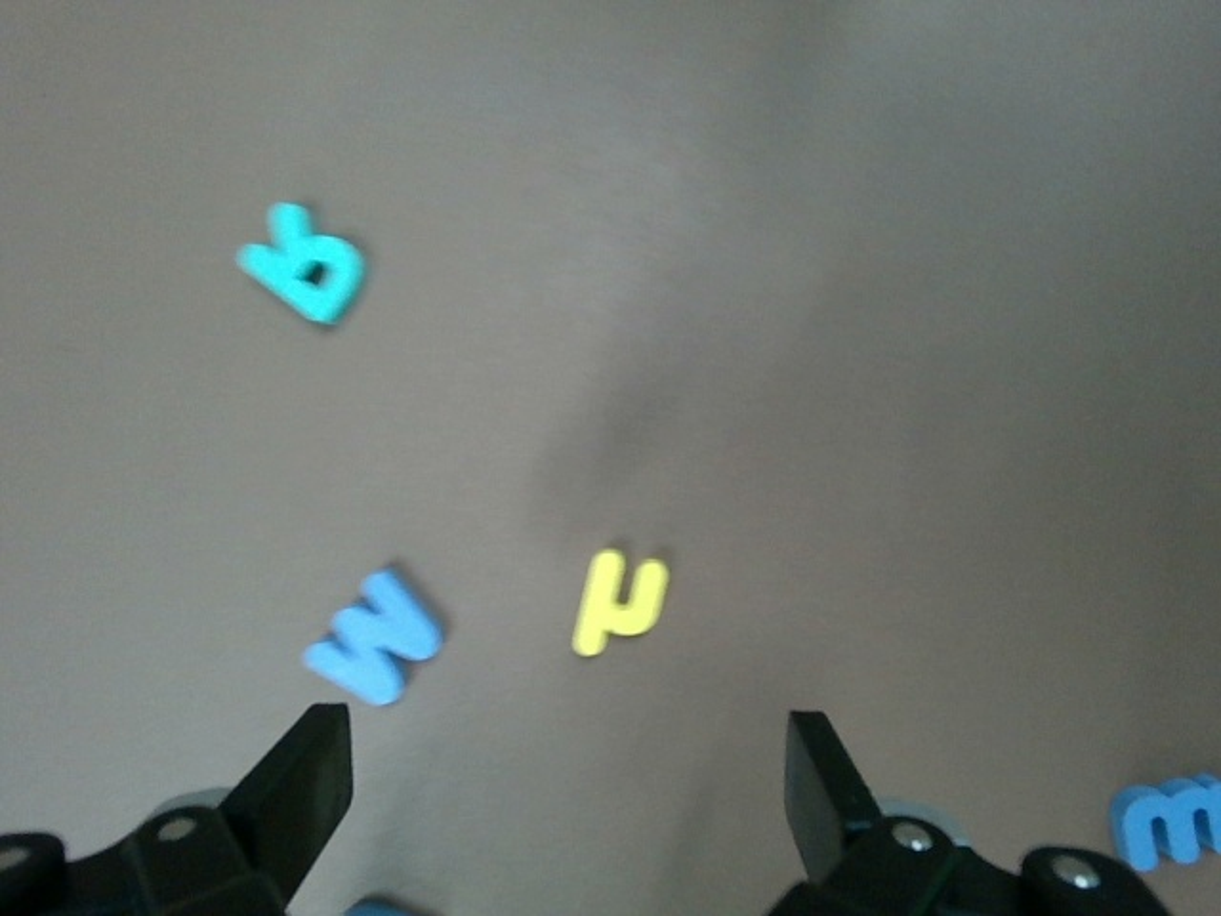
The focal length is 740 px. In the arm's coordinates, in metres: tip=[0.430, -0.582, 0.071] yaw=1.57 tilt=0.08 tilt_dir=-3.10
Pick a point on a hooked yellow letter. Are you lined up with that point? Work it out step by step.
Hooked yellow letter: pixel (603, 615)
Going straight down, the gripper lands at: (586, 657)
Gap right in the picture: about 0.006 m
Gap up in the picture: about 0.014 m
Picture right, in the arm's axes = (cos(yaw), sin(yaw)) = (cos(1.57), sin(1.57)) = (0.001, 1.000)
Picture up, in the arm's axes = (-sin(yaw), cos(yaw)) = (-1.000, 0.001)
Move = gap right * picture right + gap up * picture up = 0.006 * (0.001, 1.000) + 0.014 * (-1.000, 0.001) = (-0.014, 0.006) m
New position = tip + move = (0.430, -0.582) + (-0.014, 0.006) = (0.416, -0.576) m
Length of the move = sqrt((-0.014)^2 + 0.006^2) = 0.015 m
Lined up (within 0.02 m)? 0.015 < 0.02, so yes
